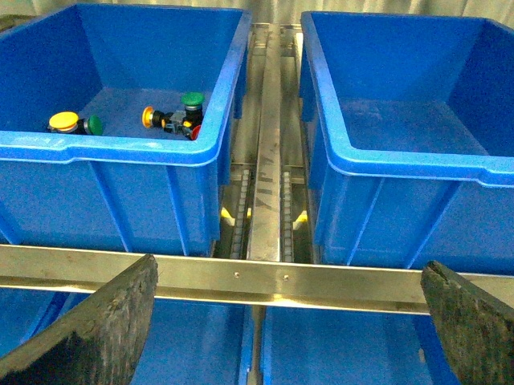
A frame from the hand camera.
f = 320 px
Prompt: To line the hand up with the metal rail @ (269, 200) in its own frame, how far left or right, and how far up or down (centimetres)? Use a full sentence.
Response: The in-plane displacement from the gripper axis to the metal rail @ (269, 200) amounts to 0.7 centimetres right and 14.8 centimetres down.

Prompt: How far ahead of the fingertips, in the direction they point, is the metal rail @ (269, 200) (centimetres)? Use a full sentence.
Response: Along the tool axis, the metal rail @ (269, 200) sits beyond the tool tip by 28.5 centimetres.

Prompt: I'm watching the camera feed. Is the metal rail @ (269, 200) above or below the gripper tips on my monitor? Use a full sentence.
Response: The metal rail @ (269, 200) appears above the gripper tips in the picture.

